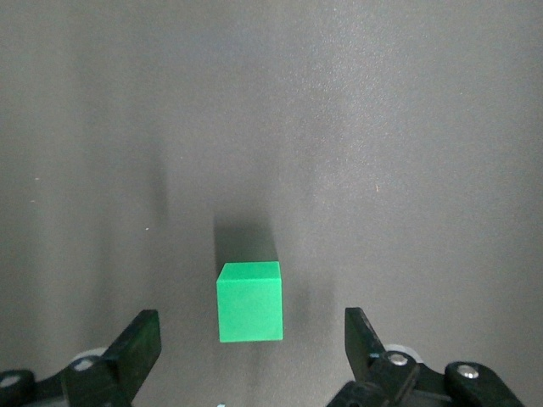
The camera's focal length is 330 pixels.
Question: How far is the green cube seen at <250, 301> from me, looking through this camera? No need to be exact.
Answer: Approx. 7 inches.

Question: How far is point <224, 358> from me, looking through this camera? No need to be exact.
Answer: Approx. 8 inches.

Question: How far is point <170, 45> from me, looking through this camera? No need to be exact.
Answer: Approx. 7 inches.

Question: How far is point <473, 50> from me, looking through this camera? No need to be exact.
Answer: Approx. 8 inches.

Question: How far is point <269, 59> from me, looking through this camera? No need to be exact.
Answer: Approx. 8 inches.

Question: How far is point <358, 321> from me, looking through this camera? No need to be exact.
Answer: Approx. 5 inches.

